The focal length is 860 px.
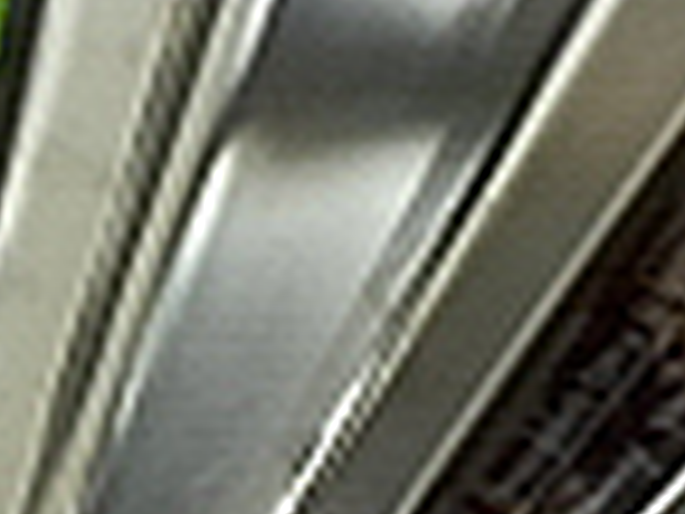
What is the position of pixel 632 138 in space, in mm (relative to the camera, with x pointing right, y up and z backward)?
(36, 15, -109)

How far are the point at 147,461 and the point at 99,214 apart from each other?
46 millimetres

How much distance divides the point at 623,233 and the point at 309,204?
0.04m

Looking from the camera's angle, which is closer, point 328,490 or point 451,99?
point 451,99

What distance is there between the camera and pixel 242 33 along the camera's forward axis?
0.357 ft

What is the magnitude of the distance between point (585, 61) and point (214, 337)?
6.7 centimetres

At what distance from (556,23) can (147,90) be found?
5.5 centimetres

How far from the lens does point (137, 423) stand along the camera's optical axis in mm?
144

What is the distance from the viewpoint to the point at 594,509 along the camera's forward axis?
0.484 ft

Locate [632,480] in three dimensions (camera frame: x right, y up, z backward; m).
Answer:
(0.047, -0.036, -0.144)

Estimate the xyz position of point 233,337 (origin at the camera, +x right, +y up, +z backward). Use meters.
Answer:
(-0.017, -0.012, -0.132)

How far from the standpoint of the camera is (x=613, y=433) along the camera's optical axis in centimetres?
13.8

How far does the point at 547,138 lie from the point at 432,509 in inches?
2.69

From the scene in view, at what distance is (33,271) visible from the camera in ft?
0.45

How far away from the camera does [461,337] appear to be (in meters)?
0.13

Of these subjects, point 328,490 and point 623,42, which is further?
point 328,490

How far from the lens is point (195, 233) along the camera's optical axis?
0.12 meters

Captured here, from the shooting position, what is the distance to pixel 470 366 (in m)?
0.13

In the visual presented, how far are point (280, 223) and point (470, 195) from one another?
0.03m

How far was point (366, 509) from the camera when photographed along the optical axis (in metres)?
0.15
